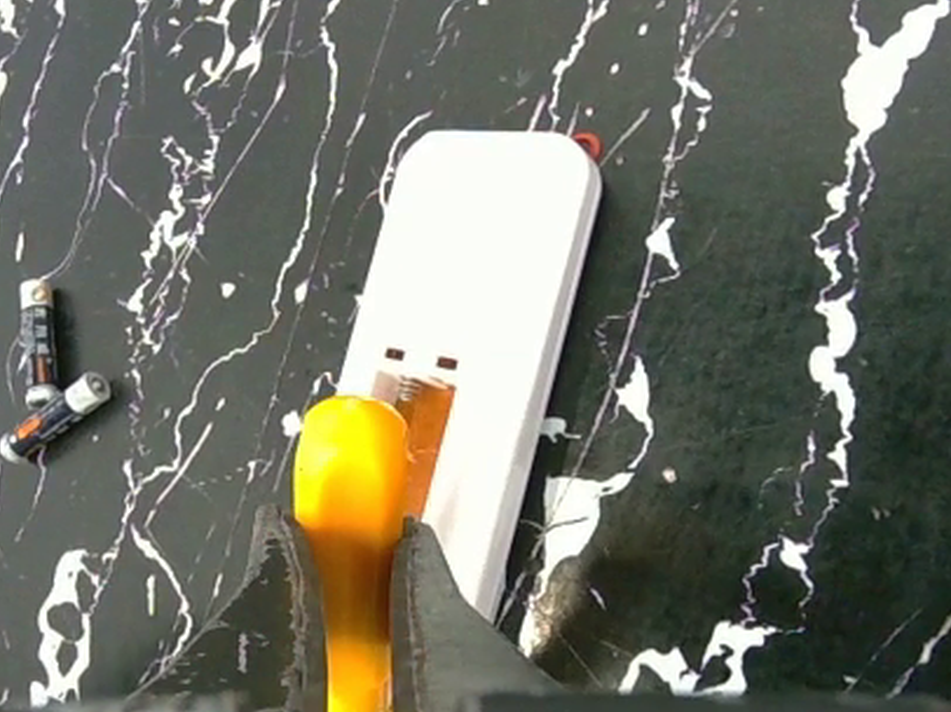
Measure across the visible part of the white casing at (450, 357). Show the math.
Real span ≈ 4.7 cm
Opposite edges: (354, 333), (552, 383)
Span in pixels = √((552 - 354)² + (383 - 333)²) = 204 px
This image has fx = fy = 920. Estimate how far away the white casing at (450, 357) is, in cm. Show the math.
Depth = focal length · real span / span in pixels = 920 · 4.7 / 204 = 21.2 cm
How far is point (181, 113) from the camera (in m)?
0.288
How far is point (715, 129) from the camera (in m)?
0.197
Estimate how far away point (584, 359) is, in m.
0.203
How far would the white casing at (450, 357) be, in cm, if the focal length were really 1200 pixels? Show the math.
Depth = focal length · real span / span in pixels = 1200 · 4.7 / 204 = 27.6 cm
